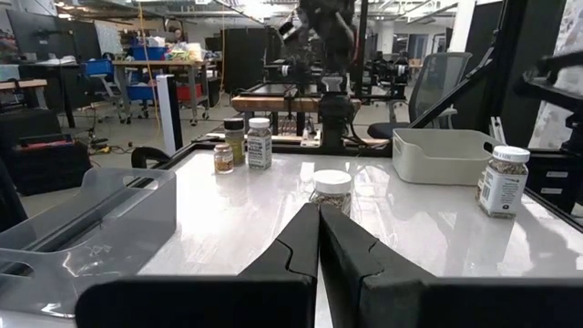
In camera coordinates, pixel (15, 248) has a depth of 34cm.
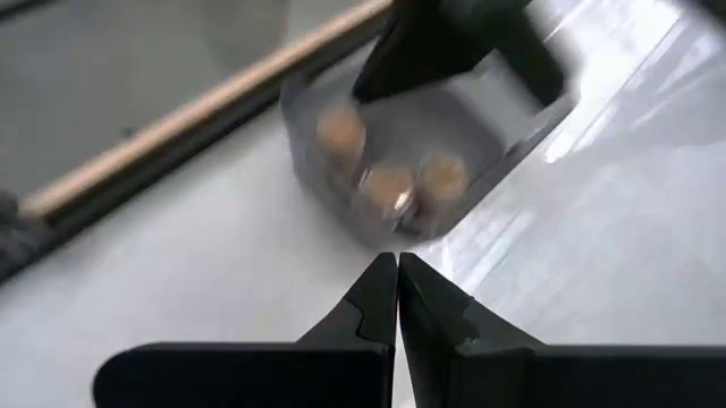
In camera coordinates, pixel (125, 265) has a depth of 26cm.
